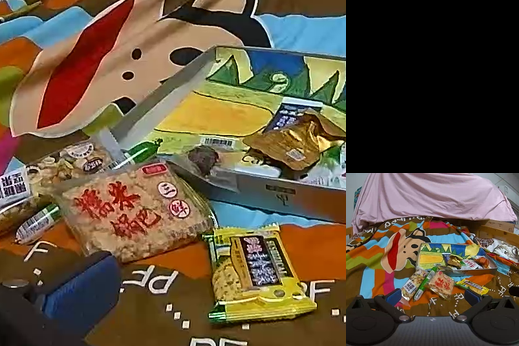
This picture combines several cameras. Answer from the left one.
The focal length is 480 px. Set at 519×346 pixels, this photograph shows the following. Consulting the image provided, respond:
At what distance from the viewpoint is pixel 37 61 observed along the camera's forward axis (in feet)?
1.779

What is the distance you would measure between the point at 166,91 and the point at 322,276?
310 millimetres

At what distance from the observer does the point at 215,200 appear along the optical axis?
39.9 centimetres

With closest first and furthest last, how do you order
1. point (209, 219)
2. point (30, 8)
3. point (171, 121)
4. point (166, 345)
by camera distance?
point (166, 345)
point (209, 219)
point (171, 121)
point (30, 8)

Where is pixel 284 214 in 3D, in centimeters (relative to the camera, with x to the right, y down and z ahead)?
(8.7, 3.3, 37.4)

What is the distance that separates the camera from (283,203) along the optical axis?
0.365 m

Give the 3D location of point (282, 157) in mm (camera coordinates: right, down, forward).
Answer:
(93, -13, 405)

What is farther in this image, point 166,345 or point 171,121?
point 171,121

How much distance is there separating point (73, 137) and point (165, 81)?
0.125 metres

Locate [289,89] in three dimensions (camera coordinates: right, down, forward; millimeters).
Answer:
(134, -98, 547)

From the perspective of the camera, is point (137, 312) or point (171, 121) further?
point (171, 121)

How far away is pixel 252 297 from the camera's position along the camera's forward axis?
26.6 centimetres

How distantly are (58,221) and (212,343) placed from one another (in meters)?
0.168

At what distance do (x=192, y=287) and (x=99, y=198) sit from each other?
0.097 metres

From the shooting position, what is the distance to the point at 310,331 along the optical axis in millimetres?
251

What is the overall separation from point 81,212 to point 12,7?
23.06 inches

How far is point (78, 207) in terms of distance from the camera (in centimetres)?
34.0

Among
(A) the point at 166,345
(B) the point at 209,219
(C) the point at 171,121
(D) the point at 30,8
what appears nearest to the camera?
(A) the point at 166,345

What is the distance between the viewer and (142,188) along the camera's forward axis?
0.372 metres

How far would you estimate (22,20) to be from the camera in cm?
63.5

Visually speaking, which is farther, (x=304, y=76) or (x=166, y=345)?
(x=304, y=76)

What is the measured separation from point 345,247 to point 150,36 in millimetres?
400

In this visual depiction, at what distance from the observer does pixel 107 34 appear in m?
0.611
